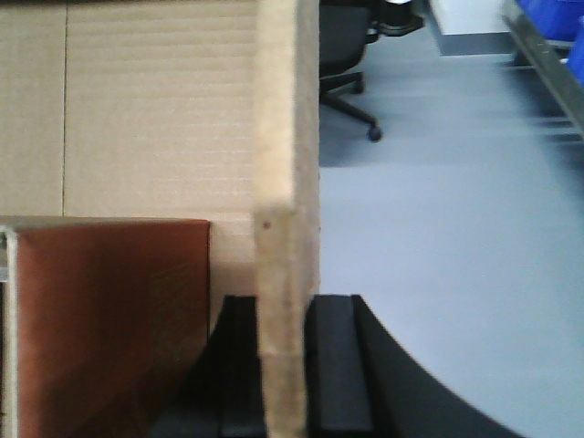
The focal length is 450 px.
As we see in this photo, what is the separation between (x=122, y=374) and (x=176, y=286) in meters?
0.053

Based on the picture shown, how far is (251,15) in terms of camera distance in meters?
0.305

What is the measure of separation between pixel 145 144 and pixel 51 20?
0.111m

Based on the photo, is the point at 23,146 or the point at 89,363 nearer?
the point at 89,363

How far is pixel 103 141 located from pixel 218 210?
8.3 cm

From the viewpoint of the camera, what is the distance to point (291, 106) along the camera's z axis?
7.7 cm

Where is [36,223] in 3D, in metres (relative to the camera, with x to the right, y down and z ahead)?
(-0.069, 0.005, 0.123)

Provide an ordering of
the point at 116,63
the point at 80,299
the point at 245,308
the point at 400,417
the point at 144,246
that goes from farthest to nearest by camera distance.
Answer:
1. the point at 116,63
2. the point at 144,246
3. the point at 80,299
4. the point at 245,308
5. the point at 400,417

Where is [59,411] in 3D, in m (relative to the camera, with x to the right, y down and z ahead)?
(-0.064, 0.057, 0.125)

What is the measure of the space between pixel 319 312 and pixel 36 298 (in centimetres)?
7.1

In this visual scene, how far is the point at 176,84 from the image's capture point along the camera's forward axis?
26.1 cm

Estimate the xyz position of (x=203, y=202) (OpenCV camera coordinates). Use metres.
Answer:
(-0.052, -0.001, 0.264)

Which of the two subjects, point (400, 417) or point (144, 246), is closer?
point (400, 417)

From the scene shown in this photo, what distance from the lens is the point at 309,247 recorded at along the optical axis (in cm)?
9.8

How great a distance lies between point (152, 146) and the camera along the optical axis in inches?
10.57

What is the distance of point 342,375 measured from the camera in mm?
83

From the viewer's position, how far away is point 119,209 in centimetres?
23.2

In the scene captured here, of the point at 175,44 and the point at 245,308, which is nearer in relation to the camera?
the point at 245,308

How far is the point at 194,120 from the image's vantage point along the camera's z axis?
0.266m

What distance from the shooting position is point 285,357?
7.4cm

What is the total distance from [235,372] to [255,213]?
0.032 metres

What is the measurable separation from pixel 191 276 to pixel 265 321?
175 mm

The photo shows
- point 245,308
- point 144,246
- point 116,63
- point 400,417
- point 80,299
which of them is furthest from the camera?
point 116,63
